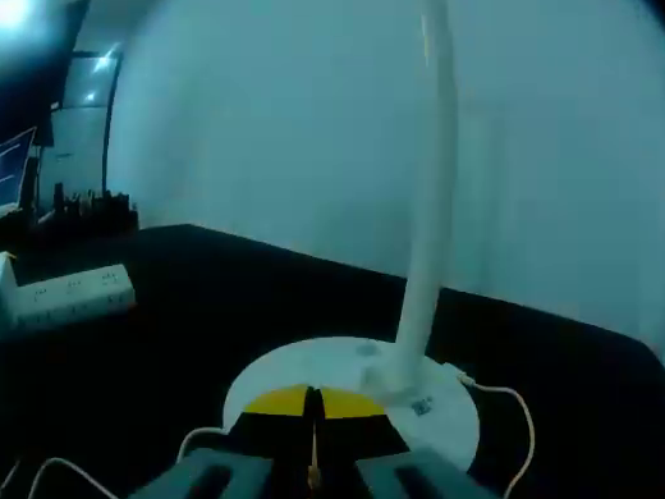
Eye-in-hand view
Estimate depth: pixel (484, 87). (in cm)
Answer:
30.3
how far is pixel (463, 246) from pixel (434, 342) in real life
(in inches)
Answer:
7.8
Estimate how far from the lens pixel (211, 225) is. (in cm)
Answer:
72.6
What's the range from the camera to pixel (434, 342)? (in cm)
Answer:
22.6
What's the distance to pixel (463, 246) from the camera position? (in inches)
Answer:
14.5
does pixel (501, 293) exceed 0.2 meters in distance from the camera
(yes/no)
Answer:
yes
